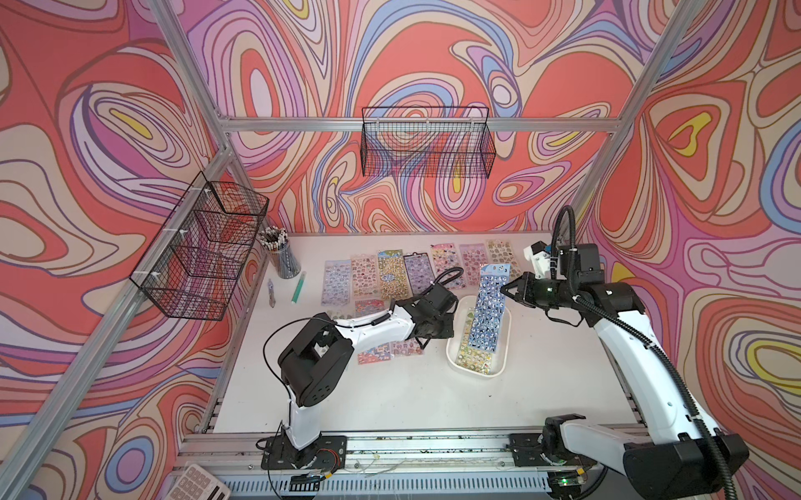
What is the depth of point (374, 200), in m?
1.144
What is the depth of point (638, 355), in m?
0.445
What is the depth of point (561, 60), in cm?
80.7
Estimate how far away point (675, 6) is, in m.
0.714
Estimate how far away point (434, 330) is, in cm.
75.9
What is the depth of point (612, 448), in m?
0.508
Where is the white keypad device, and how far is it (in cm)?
(193, 483), 69.3 cm
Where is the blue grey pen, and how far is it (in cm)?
(270, 285), 105.4 cm
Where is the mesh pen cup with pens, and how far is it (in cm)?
(275, 241), 96.1 cm
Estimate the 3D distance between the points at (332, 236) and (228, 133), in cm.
49.6
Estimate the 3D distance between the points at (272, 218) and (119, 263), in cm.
62.5
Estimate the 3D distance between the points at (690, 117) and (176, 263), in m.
1.239
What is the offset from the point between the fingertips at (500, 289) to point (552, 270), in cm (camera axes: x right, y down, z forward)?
8.5, -4.9, -8.6
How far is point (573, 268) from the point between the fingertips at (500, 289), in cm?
20.8
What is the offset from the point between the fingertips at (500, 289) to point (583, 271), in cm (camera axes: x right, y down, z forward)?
8.9, -5.0, -19.2
